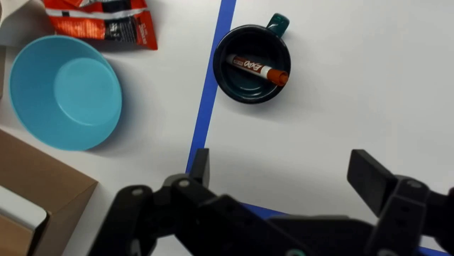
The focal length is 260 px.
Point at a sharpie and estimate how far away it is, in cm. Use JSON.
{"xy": [254, 66], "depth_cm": 36.0}
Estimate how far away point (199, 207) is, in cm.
9.3
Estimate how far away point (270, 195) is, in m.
0.48
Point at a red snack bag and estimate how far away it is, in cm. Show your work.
Position in the image: (124, 30)
Opposite edges: (52, 25), (153, 25)
Apparent span = 153 − 52 = 101 px
Real span ≈ 15.1 cm
Depth = focal length × real span ÷ apparent span = 260 × 15.1 ÷ 101 = 38.9 cm
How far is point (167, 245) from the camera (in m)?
0.52
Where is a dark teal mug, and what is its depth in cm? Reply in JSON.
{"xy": [232, 86], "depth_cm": 37.2}
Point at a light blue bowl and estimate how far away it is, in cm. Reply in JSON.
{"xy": [35, 100], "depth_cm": 43.4}
